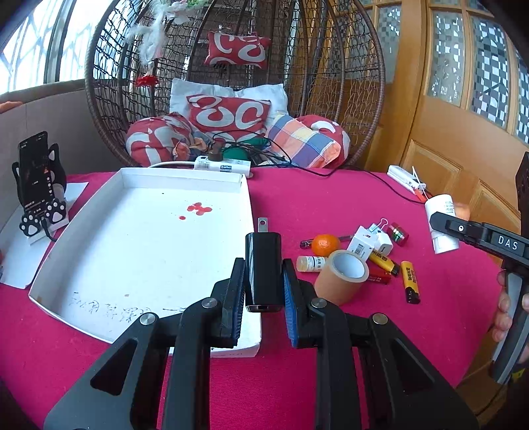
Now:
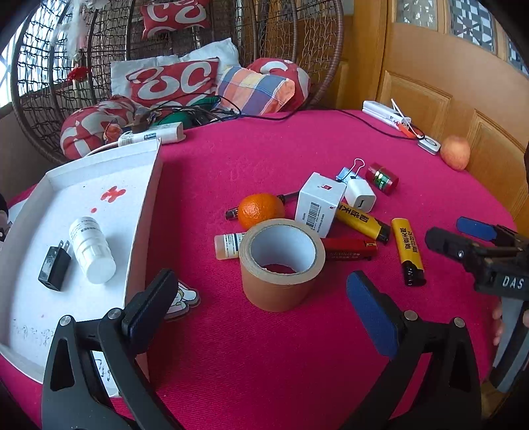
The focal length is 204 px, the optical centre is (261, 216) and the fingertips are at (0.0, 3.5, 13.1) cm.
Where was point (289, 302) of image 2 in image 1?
[346, 298]
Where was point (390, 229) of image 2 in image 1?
[400, 267]
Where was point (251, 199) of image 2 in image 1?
[324, 236]
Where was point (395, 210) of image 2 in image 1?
[404, 256]
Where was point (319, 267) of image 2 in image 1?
[366, 277]
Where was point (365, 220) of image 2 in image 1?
[385, 260]
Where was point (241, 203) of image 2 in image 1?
[316, 237]
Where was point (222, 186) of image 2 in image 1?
[290, 223]
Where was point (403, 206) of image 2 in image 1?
[410, 254]
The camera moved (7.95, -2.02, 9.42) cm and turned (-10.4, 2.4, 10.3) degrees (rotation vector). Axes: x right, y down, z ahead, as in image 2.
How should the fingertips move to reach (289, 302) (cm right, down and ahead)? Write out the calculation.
In image 1: (346, 298)
Lens distortion: too large to triangulate
Depth by eye ~ 12.3 cm
Right of the camera ~ 1.8 cm
Down from the camera ~ 5.6 cm
Offset = (right, down, depth) - fingertips = (1.8, 5.6, 12.3) - (0.0, 3.5, 13.1) = (1.8, 2.1, -0.8) cm
Would closing now pinch that exact spot? maybe
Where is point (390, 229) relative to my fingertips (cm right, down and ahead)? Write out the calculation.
In image 1: (400, 267)
Lens distortion: too large to triangulate
Depth by eye ~ 17.7 cm
Right of the camera ~ 13.1 cm
Down from the camera ~ 1.3 cm
Offset = (right, down, depth) - fingertips = (13.1, 1.3, 17.7) - (0.0, 3.5, 13.1) = (13.1, -2.2, 4.6) cm
Would closing now pinch that exact spot? no
